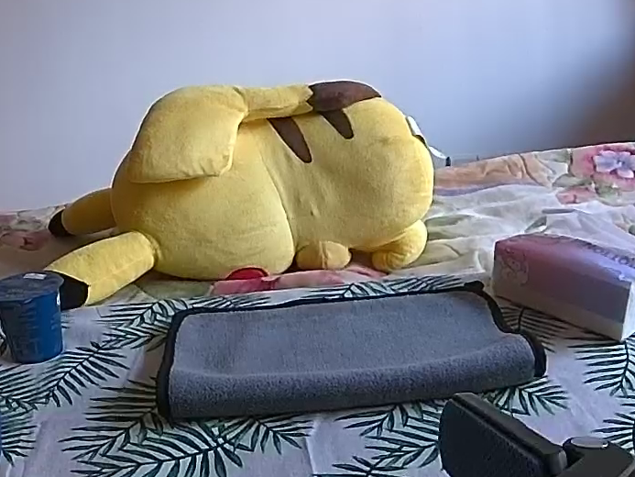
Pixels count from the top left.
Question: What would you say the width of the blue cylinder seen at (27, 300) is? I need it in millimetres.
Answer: Maybe 52 millimetres.

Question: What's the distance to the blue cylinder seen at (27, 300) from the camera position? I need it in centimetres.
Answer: Roughly 55 centimetres from the viewpoint.

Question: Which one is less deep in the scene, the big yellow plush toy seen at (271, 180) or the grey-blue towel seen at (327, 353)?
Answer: It's the grey-blue towel.

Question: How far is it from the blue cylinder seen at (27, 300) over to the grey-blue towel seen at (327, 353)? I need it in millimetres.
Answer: roughly 250 millimetres

